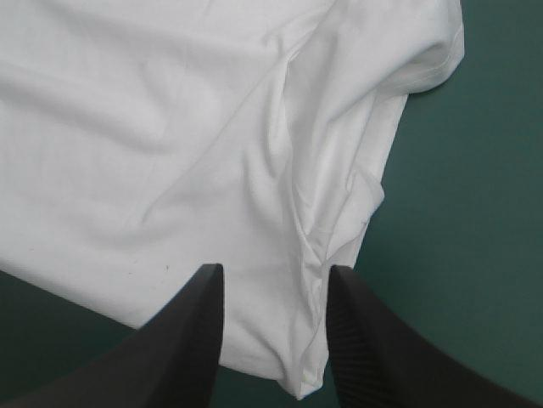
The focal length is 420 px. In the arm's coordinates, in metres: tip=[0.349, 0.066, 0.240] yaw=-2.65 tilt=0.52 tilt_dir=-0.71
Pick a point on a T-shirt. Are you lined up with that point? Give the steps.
T-shirt: pixel (180, 135)
Where the gripper would land: (314, 264)
Error right in the image ~ -0.101 m
Error up in the image ~ 0.087 m
Image right, in the arm's axes = (cos(yaw), sin(yaw)) = (cos(-2.65), sin(-2.65)) = (-0.882, -0.472)
Image up, in the arm's axes = (-sin(yaw), cos(yaw)) = (0.472, -0.882)
Move = error right * image right + error up * image up = -0.101 * (-0.882, -0.472) + 0.087 * (0.472, -0.882) = (0.130, -0.029) m
New position = tip + move = (0.349, 0.066) + (0.130, -0.029) = (0.479, 0.037) m
Distance to move = sqrt(0.130**2 + (-0.029)**2) = 0.133 m
Lined up (within 0.02 m)? 0.133 >= 0.02, so no
